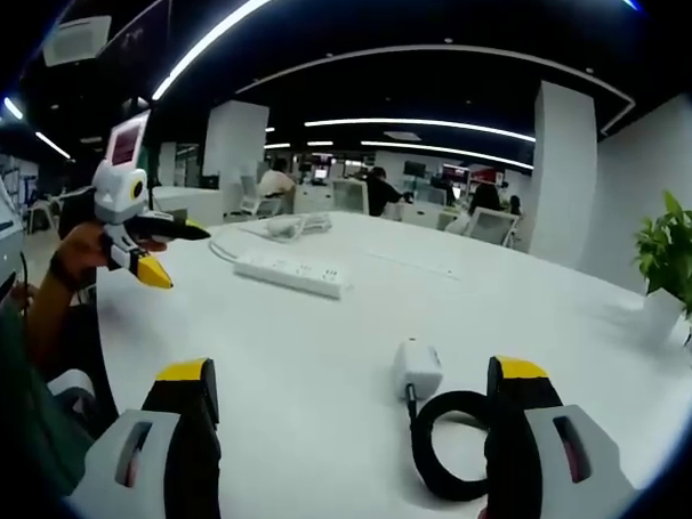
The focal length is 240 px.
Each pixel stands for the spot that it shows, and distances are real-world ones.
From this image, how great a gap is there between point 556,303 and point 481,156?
5530mm

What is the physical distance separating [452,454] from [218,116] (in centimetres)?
555.6

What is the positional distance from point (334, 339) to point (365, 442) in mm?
140

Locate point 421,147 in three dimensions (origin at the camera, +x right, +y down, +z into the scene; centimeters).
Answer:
(173.3, -258.0, 493.5)

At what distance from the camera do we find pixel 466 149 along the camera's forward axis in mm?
4607

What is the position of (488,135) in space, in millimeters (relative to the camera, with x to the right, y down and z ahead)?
(3165, -2799, 4193)

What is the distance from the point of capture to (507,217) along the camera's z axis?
5.063 ft

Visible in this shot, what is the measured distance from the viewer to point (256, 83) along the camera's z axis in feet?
10.27

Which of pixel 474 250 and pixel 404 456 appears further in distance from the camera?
pixel 474 250

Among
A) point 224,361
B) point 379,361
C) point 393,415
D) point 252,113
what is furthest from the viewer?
point 252,113

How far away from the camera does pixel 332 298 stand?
375 mm

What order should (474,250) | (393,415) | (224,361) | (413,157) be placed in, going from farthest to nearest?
(413,157), (474,250), (224,361), (393,415)

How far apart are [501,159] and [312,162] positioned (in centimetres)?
443.4

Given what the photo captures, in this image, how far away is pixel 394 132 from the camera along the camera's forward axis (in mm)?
4901

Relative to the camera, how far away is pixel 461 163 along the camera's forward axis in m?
4.83

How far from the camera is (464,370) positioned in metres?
0.23

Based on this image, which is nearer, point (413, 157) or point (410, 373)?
point (410, 373)

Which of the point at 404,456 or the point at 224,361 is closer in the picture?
the point at 404,456

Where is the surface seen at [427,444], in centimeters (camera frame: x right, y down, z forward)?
(5.4, 12.6, 12.1)

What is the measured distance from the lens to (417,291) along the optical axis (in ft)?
1.40

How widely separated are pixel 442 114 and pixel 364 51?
97.42 inches

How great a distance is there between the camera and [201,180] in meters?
4.21

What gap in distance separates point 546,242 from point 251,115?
5563mm
